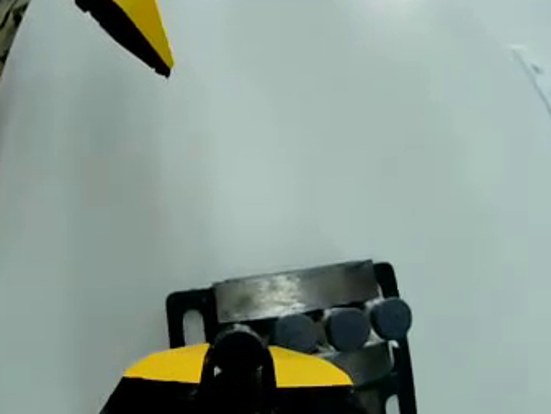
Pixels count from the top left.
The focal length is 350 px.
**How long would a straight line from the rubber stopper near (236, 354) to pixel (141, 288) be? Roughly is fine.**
10 centimetres.

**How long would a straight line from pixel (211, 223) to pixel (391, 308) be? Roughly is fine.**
12 centimetres.

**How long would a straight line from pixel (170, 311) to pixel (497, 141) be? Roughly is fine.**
30 centimetres.

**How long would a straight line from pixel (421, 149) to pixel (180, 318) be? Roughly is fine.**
21 centimetres.

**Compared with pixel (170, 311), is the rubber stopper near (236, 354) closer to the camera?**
Yes.

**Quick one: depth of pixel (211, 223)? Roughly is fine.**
21 centimetres.

